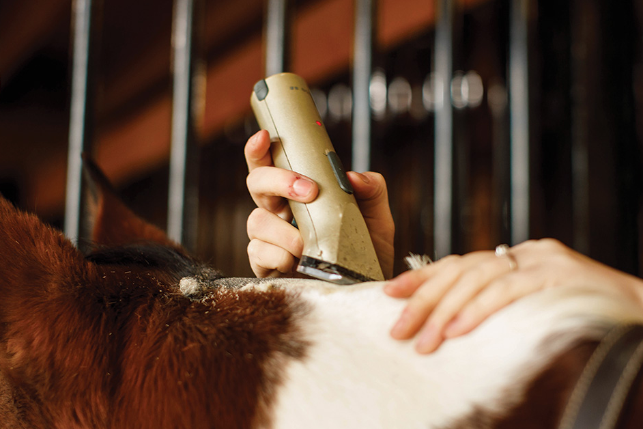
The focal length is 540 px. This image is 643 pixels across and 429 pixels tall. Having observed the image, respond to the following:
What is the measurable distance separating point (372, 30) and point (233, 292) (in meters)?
0.74

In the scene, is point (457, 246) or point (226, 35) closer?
point (457, 246)

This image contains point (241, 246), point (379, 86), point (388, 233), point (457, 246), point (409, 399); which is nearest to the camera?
point (409, 399)

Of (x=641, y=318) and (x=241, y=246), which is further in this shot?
(x=241, y=246)

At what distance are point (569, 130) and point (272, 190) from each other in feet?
2.97

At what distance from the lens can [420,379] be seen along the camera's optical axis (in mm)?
267

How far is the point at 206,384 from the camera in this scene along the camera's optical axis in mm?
289

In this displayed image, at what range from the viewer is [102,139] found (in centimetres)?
332

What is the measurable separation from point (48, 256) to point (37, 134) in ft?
10.5

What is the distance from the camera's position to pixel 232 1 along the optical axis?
1985 millimetres

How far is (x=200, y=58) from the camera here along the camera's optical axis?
88cm

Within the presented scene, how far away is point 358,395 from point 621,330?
0.13 metres

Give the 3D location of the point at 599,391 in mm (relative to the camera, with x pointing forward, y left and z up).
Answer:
(219, -116, -74)

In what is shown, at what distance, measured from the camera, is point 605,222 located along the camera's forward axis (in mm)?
1117

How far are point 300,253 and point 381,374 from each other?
0.27m

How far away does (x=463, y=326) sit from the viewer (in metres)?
0.27

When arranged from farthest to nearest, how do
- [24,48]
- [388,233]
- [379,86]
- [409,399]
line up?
[24,48]
[379,86]
[388,233]
[409,399]

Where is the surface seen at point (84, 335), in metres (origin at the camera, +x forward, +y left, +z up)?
(0.31, 0.13, -0.07)

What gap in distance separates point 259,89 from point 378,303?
9.8 inches

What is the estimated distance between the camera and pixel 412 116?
205 centimetres

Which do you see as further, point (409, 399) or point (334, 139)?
point (334, 139)

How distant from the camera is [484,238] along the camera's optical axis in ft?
6.45

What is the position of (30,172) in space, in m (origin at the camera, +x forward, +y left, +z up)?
(3.55, 1.88, 0.27)
